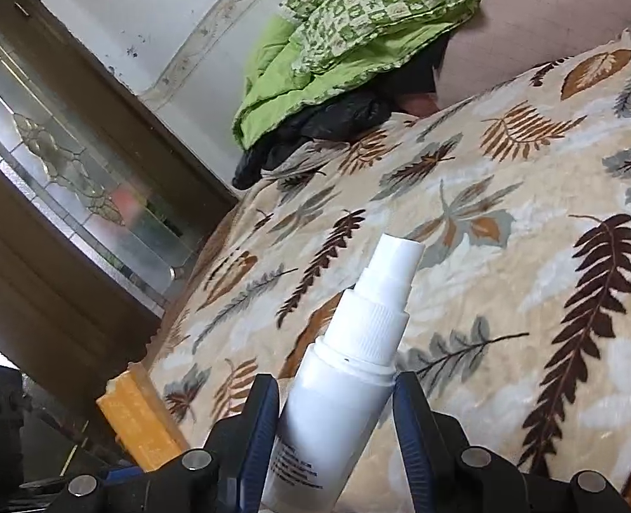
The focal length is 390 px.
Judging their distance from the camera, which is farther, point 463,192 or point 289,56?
point 289,56

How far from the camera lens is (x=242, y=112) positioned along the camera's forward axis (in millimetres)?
936

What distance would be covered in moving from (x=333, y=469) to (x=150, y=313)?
1.247m

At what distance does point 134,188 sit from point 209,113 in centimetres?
40.0

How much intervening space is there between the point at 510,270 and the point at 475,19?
579 mm

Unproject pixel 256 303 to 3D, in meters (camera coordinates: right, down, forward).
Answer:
(-0.094, 0.073, 0.613)

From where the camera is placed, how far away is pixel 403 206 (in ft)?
1.743

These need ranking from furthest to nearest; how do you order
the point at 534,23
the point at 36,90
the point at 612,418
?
1. the point at 36,90
2. the point at 534,23
3. the point at 612,418

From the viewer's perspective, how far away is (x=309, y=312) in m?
0.491

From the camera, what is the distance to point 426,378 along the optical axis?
29.7 cm

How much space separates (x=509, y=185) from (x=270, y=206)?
0.629 meters

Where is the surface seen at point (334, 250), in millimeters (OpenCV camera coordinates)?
(28, -9, 570)

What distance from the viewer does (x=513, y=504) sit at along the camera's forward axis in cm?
5.6

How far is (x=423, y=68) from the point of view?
0.726 m

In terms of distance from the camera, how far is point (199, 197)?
4.801 ft

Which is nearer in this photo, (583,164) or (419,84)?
(583,164)

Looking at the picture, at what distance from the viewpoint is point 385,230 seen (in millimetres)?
520

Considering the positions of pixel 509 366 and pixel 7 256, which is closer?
pixel 509 366

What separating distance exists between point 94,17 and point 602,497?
72.27 inches

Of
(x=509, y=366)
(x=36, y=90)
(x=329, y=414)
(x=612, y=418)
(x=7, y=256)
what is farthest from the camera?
(x=36, y=90)

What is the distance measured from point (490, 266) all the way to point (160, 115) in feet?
4.706

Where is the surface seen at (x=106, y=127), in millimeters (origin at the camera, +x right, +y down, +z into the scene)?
(-774, -485, 1246)

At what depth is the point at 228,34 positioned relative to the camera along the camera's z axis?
1.128 meters
